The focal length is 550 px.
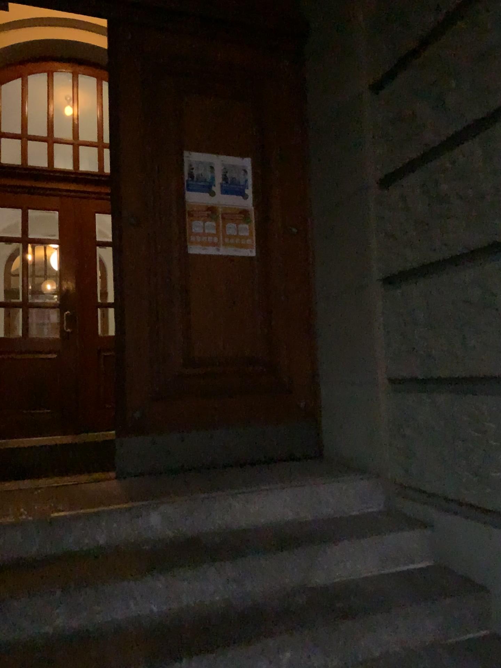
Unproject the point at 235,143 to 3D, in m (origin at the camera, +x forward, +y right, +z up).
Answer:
(3.37, -0.09, 1.12)

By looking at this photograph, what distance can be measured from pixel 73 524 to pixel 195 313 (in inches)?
53.2

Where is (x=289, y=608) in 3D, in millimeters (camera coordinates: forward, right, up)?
(1988, 145, -1011)

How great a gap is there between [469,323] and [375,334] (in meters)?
0.62

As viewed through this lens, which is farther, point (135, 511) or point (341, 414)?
point (341, 414)

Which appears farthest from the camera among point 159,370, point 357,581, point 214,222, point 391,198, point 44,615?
point 214,222

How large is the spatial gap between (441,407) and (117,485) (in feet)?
5.06

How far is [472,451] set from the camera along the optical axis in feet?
7.28

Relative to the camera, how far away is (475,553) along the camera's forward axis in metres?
2.20

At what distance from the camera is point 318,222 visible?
3.28 metres

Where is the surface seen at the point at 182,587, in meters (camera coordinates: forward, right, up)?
(2.06, -0.25, -0.97)

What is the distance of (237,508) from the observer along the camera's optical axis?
96.4 inches

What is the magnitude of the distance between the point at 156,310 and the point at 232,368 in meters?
0.55

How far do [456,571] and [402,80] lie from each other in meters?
2.20

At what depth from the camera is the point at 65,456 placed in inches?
158

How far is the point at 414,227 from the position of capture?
2.55m

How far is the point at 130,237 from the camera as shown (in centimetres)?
312

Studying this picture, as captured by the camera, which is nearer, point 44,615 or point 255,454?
point 44,615

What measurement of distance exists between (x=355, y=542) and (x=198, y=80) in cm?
270

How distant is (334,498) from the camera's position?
8.48 ft

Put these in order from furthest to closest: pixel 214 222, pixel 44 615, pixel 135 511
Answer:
pixel 214 222
pixel 135 511
pixel 44 615

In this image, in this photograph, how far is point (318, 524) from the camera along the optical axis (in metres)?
2.37

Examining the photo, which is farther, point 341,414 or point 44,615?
point 341,414
